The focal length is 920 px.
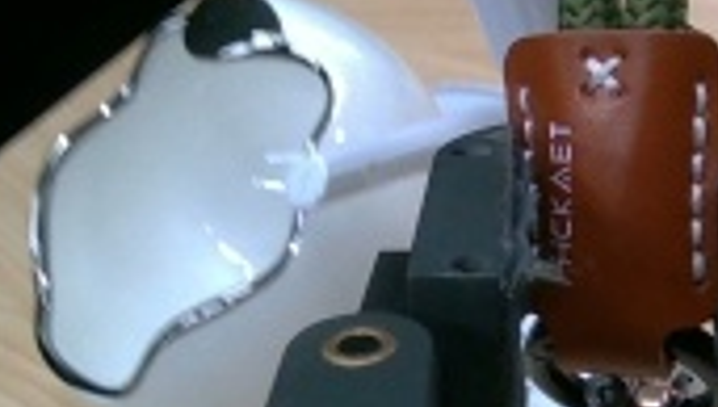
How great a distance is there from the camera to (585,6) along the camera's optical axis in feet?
0.293

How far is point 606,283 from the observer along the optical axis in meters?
0.089

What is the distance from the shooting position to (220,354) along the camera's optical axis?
232mm

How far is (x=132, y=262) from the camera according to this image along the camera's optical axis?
329 mm

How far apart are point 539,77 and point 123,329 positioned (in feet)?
0.807

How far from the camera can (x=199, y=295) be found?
333 millimetres

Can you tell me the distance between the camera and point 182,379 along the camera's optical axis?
0.776 ft

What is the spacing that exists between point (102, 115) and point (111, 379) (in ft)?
0.304

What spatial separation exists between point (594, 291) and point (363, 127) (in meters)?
0.153

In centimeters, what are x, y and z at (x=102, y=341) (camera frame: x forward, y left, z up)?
(29.9, 7.5, -4.1)

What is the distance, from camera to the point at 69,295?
0.306 metres

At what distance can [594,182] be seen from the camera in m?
0.087

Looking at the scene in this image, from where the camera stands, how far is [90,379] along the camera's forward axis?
10.38 inches

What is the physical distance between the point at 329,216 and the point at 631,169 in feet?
0.483

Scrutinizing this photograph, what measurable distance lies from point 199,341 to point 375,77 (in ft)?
0.265

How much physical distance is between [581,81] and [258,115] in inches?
9.63

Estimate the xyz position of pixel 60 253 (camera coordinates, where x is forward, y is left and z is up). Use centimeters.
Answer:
(31.2, 9.1, -1.5)

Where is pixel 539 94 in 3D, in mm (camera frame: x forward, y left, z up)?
(88, -18, 11)
